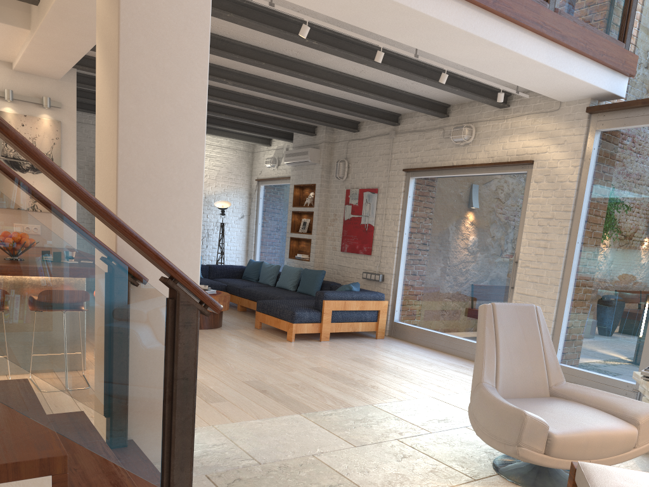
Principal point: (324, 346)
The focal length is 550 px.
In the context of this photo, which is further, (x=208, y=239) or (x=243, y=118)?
(x=208, y=239)

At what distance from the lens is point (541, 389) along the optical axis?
12.0 ft

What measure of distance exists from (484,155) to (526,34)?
82.2 inches

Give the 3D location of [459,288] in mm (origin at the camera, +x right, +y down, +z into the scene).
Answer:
(1690, -724, 6932)

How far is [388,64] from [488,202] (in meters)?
2.12

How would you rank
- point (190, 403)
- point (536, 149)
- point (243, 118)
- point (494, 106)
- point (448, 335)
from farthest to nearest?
point (243, 118), point (448, 335), point (494, 106), point (536, 149), point (190, 403)

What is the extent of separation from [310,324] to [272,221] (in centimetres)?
435

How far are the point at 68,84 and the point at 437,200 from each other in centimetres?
454

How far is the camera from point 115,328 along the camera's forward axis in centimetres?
189

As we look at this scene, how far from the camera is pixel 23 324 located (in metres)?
1.73

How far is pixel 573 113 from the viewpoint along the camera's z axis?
5.51 meters

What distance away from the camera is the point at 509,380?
3.59 m

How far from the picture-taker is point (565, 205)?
5618 millimetres

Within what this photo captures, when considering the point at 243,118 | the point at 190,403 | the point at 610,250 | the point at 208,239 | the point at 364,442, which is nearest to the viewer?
the point at 190,403

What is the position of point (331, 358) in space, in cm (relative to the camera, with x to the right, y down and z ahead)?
(8, 13, 617)

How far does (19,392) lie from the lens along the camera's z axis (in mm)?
1766

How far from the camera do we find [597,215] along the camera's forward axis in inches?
214

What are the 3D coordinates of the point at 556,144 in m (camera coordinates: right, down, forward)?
(2.38, -2.07, 5.66)

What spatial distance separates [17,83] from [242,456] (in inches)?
200

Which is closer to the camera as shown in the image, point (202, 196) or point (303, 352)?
point (202, 196)

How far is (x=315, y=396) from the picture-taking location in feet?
15.3

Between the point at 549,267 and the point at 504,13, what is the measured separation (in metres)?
2.57

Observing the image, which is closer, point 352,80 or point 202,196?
point 202,196
